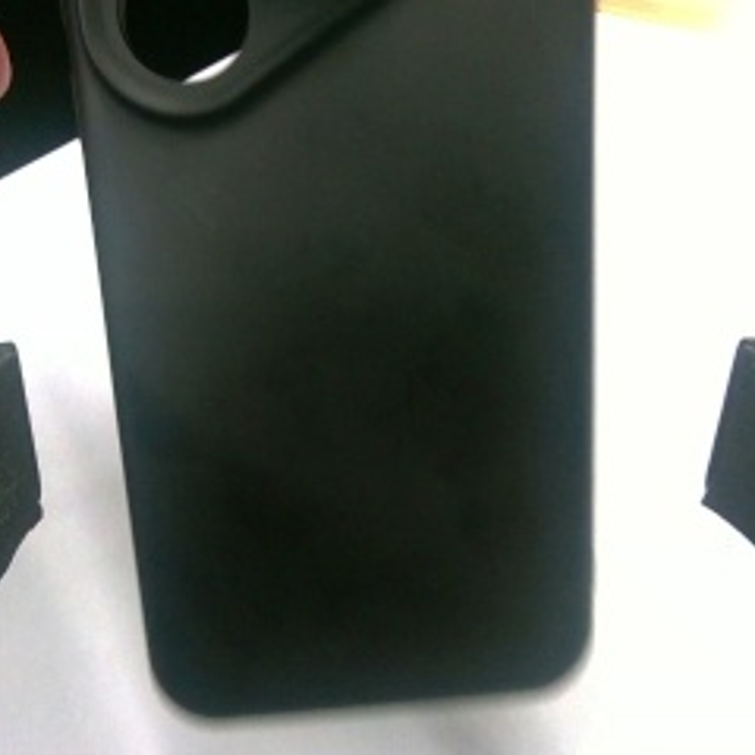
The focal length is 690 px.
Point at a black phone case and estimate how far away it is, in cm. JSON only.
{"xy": [341, 193], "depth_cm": 9.7}
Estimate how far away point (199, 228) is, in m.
0.092
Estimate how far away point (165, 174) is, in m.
0.097
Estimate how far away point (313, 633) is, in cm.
8.8
